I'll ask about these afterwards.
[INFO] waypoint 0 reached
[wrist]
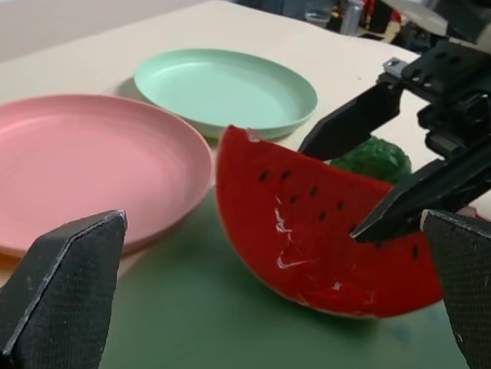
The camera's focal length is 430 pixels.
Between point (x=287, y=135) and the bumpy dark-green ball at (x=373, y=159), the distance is 12.7cm.
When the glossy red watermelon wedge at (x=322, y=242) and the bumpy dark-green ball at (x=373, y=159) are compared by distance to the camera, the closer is the glossy red watermelon wedge.
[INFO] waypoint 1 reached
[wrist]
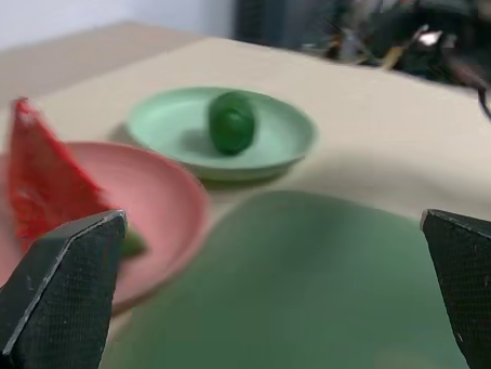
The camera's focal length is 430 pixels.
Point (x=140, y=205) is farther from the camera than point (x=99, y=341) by 24.9cm.
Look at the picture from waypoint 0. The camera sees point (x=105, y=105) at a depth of 37.5cm.
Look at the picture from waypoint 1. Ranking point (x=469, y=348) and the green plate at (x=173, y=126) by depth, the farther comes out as the green plate at (x=173, y=126).
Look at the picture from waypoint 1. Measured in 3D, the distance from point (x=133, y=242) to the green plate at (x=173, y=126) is 20.6cm.
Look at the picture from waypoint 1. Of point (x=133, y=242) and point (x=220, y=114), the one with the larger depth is point (x=220, y=114).
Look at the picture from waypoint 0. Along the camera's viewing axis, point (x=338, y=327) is 24.0cm out.
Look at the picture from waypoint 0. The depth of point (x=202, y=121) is 37.1cm.
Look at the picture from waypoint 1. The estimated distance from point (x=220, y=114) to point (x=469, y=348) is 34.8cm.
